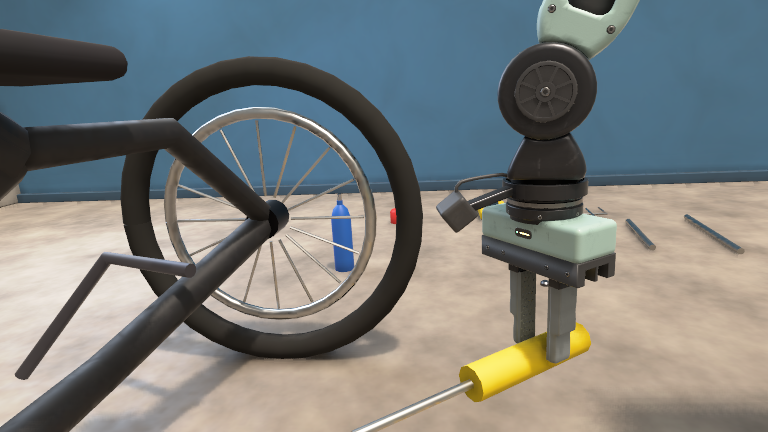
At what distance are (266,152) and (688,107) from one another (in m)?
2.467

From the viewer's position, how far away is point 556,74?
34.2cm

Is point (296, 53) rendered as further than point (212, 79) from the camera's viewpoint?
Yes

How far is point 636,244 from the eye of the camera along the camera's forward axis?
5.452 feet

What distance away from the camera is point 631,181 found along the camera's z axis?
104.90 inches

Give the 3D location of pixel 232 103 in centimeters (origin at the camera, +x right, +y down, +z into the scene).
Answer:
(-93.9, -69.7, 286.1)

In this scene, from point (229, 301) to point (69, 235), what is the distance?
5.528ft

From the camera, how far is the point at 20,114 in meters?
3.046

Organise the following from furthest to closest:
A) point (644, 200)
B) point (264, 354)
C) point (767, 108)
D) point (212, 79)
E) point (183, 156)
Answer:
point (767, 108), point (644, 200), point (264, 354), point (212, 79), point (183, 156)

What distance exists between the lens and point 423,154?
2.801 meters

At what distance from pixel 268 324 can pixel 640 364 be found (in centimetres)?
86.6

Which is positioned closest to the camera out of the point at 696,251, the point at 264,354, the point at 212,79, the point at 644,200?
the point at 212,79

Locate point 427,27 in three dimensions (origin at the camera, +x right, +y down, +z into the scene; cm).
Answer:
(24.7, -107.1, 262.1)

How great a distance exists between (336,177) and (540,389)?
85.92 inches

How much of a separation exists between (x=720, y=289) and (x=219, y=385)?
130.7 centimetres

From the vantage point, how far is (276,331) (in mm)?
1165

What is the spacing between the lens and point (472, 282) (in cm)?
140.3

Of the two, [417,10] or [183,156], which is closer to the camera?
[183,156]

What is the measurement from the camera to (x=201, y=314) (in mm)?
1037

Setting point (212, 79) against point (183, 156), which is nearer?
point (183, 156)

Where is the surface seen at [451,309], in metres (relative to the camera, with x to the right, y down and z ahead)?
(0.180, 0.250, 1.233)

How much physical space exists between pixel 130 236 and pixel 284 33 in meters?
2.057

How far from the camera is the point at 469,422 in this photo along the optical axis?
802mm
